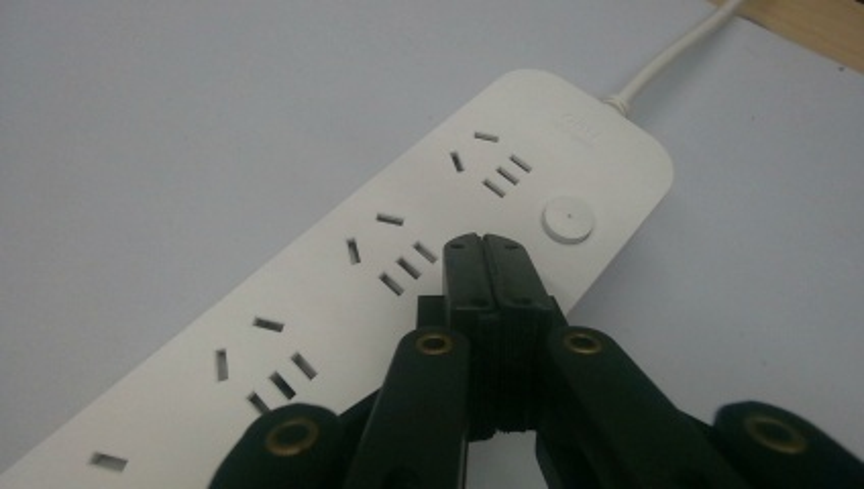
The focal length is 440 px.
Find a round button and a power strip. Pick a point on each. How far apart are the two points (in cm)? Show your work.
Round button: pixel (567, 214), depth ~ 12.6 cm
Power strip: pixel (534, 170), depth ~ 13.4 cm
Offset across the image ~ 1.6 cm
Depth offset = 13.4 - 12.6 = 0.8 cm
Straight-line distance = sqrt(offset across the image**2 + depth offset**2) = sqrt(1.6**2 + 0.8**2) = 1.8 cm
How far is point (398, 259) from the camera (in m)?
0.119
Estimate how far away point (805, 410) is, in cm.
13.7
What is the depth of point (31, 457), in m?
0.095
